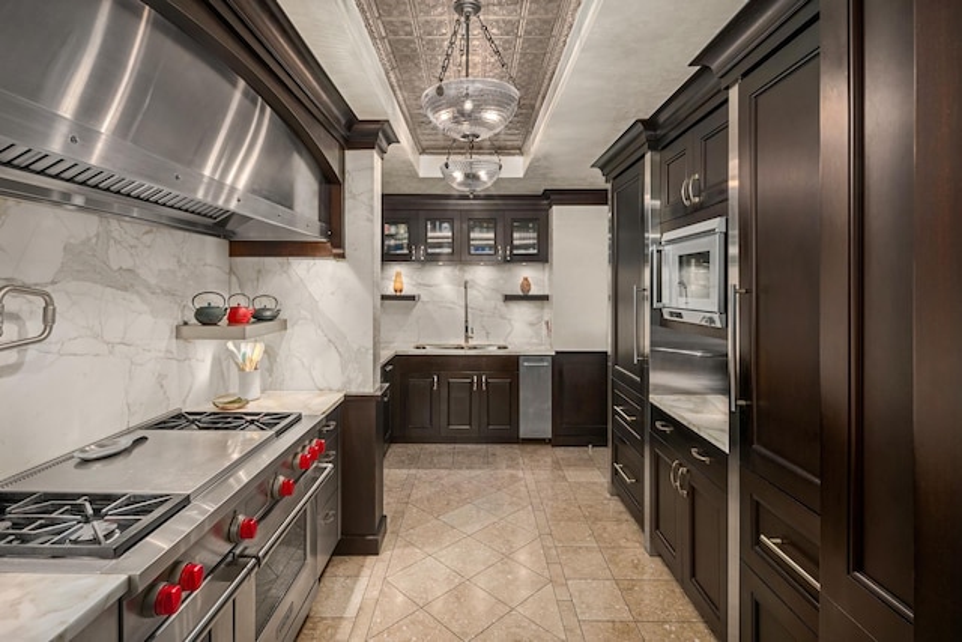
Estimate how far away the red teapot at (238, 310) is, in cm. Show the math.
Opposite edges: (240, 292), (240, 325)
Physical size ≈ 15.9 cm
Size in pixels = 325 - 292 = 33 px
Focal length ≈ 530 px
Distance from the camera = focal length * physical size / size in pixels = 530 * 15.9 / 33 = 255.4 cm
